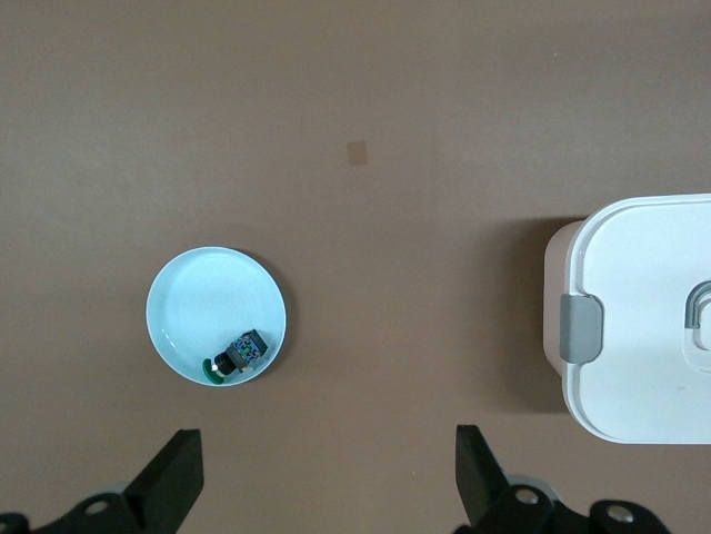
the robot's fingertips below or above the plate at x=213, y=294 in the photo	below
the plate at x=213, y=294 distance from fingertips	44.6cm
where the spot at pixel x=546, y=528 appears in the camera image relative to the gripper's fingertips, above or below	below
